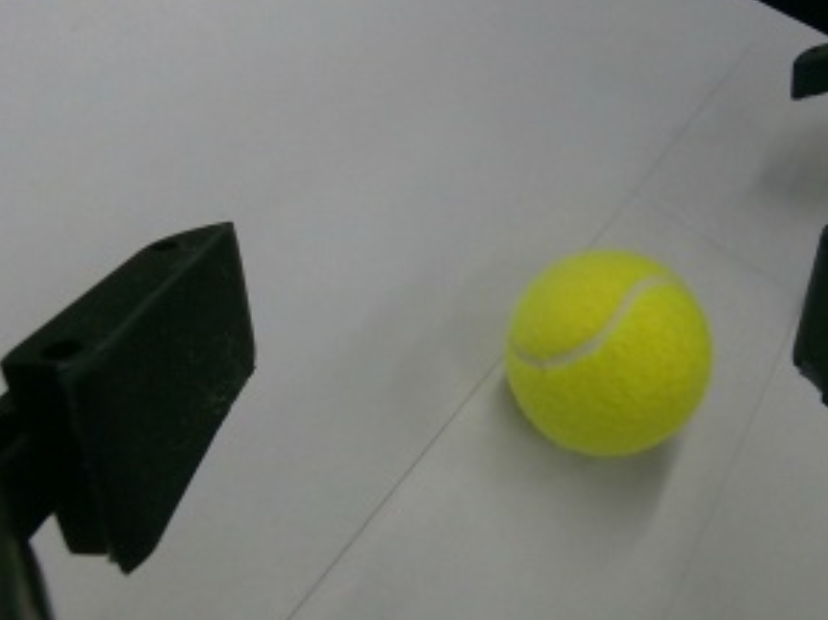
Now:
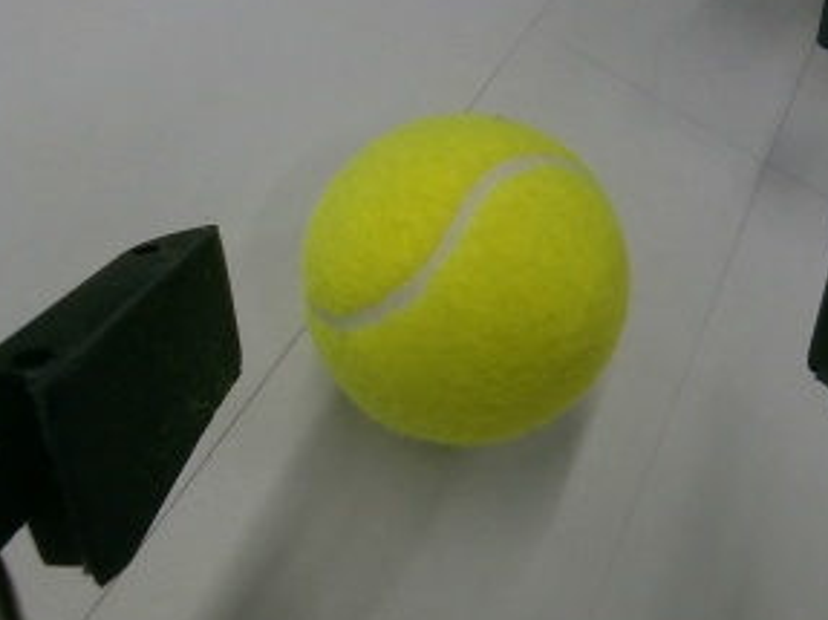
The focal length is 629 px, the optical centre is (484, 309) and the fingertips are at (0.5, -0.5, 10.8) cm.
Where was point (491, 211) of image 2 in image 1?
[640, 304]
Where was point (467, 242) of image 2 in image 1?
[626, 320]
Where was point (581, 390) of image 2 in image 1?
[681, 422]
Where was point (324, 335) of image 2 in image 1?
[526, 371]
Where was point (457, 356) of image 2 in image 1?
[615, 384]
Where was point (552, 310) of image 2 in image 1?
[671, 363]
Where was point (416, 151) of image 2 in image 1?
[595, 268]
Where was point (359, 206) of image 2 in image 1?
[560, 295]
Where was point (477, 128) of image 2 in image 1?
[628, 258]
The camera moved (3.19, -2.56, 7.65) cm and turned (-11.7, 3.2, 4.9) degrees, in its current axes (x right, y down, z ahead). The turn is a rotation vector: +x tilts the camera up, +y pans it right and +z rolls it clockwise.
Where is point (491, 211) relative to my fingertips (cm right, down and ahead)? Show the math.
In image 1: (640, 304)
Lens distortion: small
With the camera's turn undone = (640, 304) rotated by (11.7, -3.2, -4.9) degrees = (600, 162)
Shift in x = 600 − 491 = 109 px
Pixels from centre = 600 − 484 = 116 px
Depth = (focal length × move right − pixels from centre × move ahead) / shift = (629 × 3.19 − 116 × 7.65) / 109 = (2006.51 − 887.4) / 109 = 1119.11 / 109 = 10.3 cm
Right of the camera = (x − centre x) × depth / focal length = (491 − 484) × 10.3 / 629 = 0.1 cm
Down from the camera = (y − centre y) × depth / focal length = (211 − 309) × 10.3 / 629 = -1.6 cm
Offset = (right, down, depth) − fingertips = (0.1, -1.6, 10.3) − (0.5, -0.5, 10.8) = (-0.4, -1.1, -0.5) cm
Between the fingers? maybe
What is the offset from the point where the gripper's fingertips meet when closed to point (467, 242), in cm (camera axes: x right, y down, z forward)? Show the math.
In image 1: (626, 320)
Lens distortion: small
With the camera's turn undone = (626, 320) rotated by (11.7, -3.2, -4.9) degrees = (587, 180)
Shift in x = 587 − 467 = 120 px
Pixels from centre = 587 − 484 = 103 px
Depth = (focal length × move right − pixels from centre × move ahead) / shift = (629 × 3.19 − 103 × 7.65) / 120 = (2006.51 − 787.95) / 120 = 1218.56 / 120 = 10.2 cm
Right of the camera = (x − centre x) × depth / focal length = (467 − 484) × 10.2 / 629 = -0.3 cm
Down from the camera = (y − centre y) × depth / focal length = (242 − 309) × 10.2 / 629 = -1.1 cm
Offset = (right, down, depth) − fingertips = (-0.3, -1.1, 10.2) − (0.5, -0.5, 10.8) = (-0.8, -0.6, -0.6) cm
Between the fingers? yes
